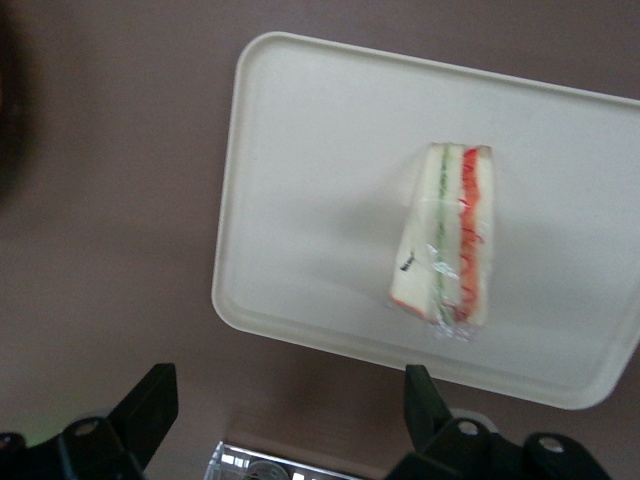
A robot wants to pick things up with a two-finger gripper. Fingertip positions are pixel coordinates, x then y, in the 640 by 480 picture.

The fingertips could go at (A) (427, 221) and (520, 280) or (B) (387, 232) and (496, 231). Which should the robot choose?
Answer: B

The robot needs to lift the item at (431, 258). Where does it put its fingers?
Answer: [[386, 226], [498, 240]]

